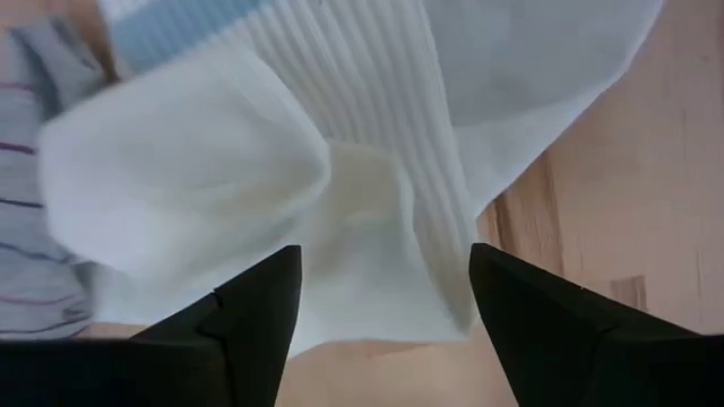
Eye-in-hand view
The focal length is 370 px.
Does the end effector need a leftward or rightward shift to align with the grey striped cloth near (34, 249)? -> Left, that's it.
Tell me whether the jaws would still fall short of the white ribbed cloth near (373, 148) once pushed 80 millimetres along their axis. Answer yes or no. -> No
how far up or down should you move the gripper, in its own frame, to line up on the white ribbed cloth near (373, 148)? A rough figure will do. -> The gripper should go 3 centimetres up.
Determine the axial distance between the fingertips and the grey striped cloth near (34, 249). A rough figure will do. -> I'd say 4 centimetres.
